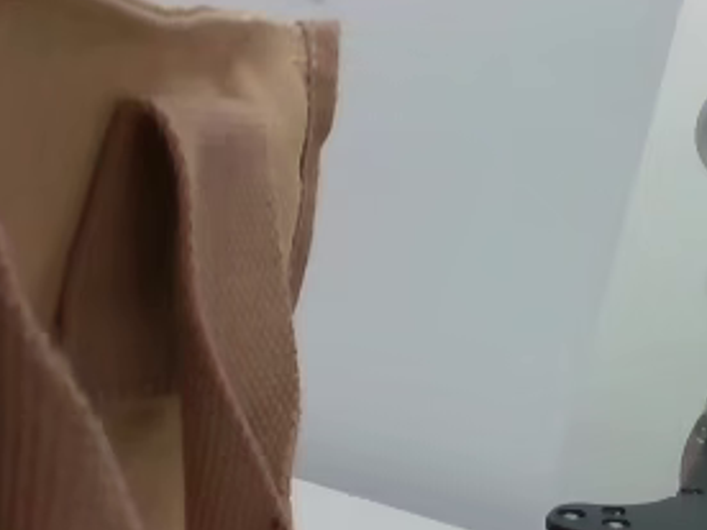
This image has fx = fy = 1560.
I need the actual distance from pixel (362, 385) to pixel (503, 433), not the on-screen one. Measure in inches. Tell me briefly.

Roughly 3.5 in.

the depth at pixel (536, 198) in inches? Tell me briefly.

Looks like 35.7 in.

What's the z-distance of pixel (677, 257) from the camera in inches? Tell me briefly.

Roughly 72.4 in from the viewpoint.

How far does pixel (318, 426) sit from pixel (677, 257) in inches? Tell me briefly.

It comes to 39.6 in.

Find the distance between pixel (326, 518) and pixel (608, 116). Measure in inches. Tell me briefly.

About 11.1 in apart.

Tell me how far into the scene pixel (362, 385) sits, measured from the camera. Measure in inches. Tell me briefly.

Maybe 36.4 in.

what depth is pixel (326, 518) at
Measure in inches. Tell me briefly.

Around 34.0 in.

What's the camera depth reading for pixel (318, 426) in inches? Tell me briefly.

I'd estimate 36.4 in.

